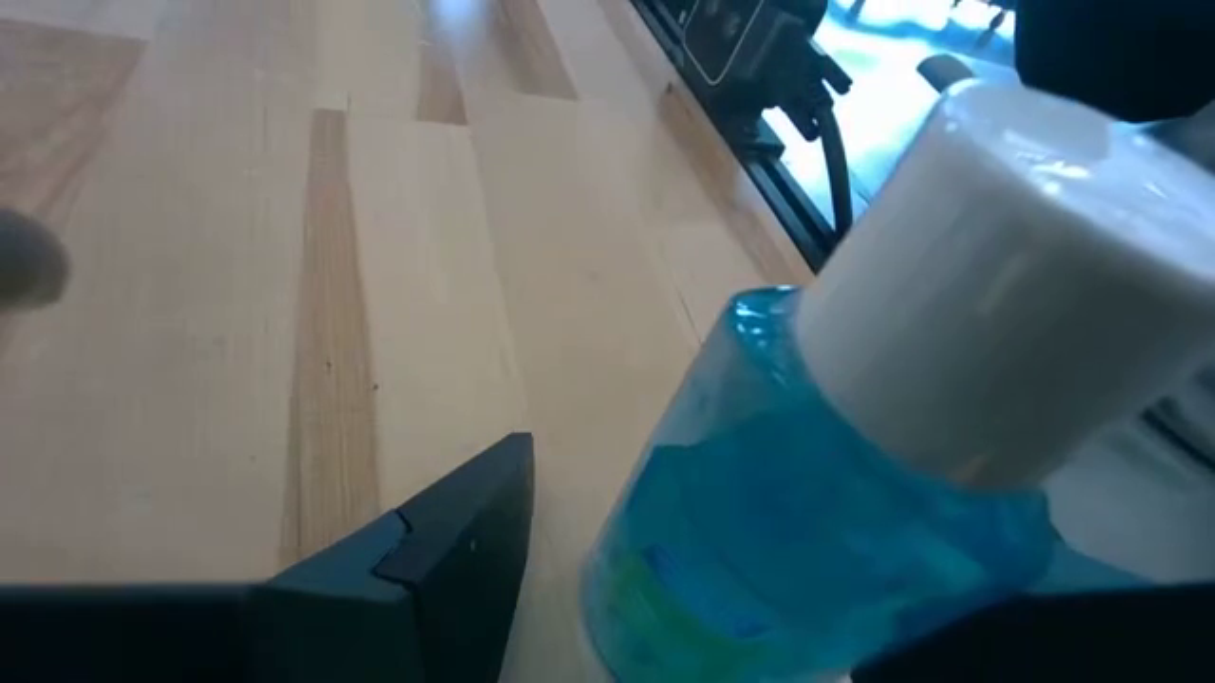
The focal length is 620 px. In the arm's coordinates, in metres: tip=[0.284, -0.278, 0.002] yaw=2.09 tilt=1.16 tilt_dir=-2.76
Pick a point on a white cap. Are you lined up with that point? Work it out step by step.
White cap: pixel (1010, 285)
Spot straight below the gripper: (640, 499)
Offset right in the image ≈ 0.001 m
Offset up in the image ≈ -0.029 m, ignoring height (the point only appears above the landing spot because of the viewpoint)
Image right, in the arm's axes = (cos(yaw), sin(yaw)) = (cos(2.09), sin(2.09)) = (-0.496, 0.868)
Image up, in the arm's axes = (-sin(yaw), cos(yaw)) = (-0.868, -0.496)
Move = offset right × image right + offset up × image up = 0.001 × (-0.496, 0.868) + (-0.029) × (-0.868, -0.496) = (0.025, 0.015) m
Target = tip + move = (0.284, -0.278) + (0.025, 0.015) = (0.309, -0.263) m
Length of the move = √(0.025² + 0.015²) = 0.029 m
Lined up (within 0.02 m)? 0.029 ≥ 0.02, so no
